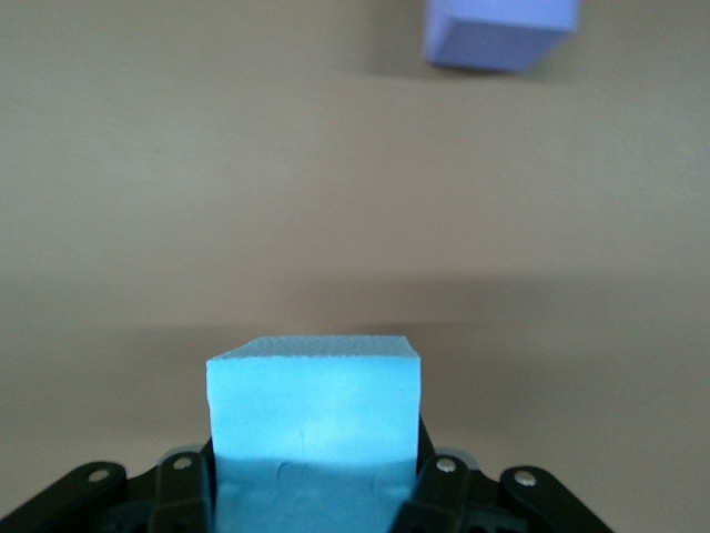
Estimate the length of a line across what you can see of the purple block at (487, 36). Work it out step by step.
Actual size ≈ 8.1 cm
Edges: (424, 36), (567, 36)
Apparent size = 567 - 424 = 143 px
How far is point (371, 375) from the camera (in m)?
0.110
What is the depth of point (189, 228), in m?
0.265
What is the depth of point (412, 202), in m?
0.270
